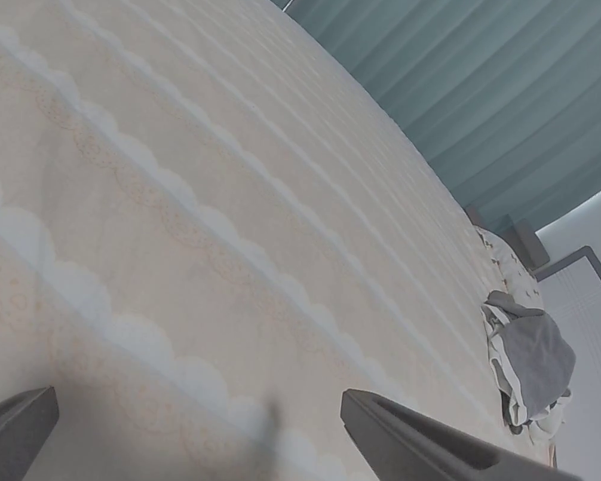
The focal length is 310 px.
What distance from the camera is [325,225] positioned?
0.807 feet

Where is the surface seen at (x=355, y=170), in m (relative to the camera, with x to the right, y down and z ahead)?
(0.068, -0.084, 0.385)

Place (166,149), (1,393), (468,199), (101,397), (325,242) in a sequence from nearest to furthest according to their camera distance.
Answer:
1. (1,393)
2. (101,397)
3. (166,149)
4. (325,242)
5. (468,199)

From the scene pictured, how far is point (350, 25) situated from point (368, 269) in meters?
1.387

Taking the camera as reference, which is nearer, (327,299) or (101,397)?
(101,397)

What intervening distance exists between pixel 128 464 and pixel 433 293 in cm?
38.0

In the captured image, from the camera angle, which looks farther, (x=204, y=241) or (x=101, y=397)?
(x=204, y=241)

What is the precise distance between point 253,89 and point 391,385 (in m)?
0.285

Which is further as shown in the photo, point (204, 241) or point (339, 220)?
point (339, 220)

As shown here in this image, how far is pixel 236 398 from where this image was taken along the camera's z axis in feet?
0.376

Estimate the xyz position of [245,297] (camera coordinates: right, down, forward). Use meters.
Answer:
(-0.026, 0.027, 0.146)

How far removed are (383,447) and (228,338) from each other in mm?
75

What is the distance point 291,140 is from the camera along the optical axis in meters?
0.287

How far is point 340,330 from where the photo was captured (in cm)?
19.3

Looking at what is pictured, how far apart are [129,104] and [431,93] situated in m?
1.527

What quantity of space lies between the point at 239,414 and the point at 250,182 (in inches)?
5.45

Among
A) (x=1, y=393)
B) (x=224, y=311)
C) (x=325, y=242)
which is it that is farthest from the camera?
(x=325, y=242)

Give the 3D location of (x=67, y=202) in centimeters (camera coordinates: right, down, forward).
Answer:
(-8.8, -1.6, 9.6)

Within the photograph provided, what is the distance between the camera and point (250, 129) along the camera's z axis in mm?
239

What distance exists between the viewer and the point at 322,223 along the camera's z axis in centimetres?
24.4

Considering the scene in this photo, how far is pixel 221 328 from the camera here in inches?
4.97

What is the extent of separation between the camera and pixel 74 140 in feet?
0.364

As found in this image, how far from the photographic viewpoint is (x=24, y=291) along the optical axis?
70 millimetres
